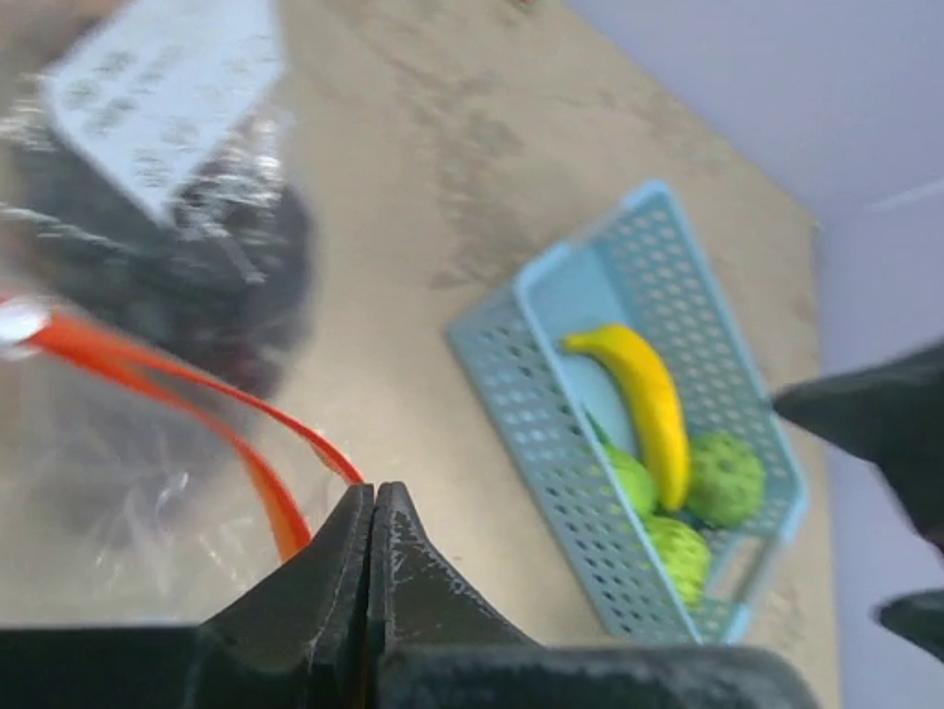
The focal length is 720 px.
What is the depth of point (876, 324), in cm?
85.3
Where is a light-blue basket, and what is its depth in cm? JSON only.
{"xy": [635, 271], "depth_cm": 59.1}
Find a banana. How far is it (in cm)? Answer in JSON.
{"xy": [619, 348], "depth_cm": 55.6}
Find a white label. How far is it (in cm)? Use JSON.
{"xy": [150, 91], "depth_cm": 24.6}
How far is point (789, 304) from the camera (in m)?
0.825
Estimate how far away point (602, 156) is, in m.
0.648
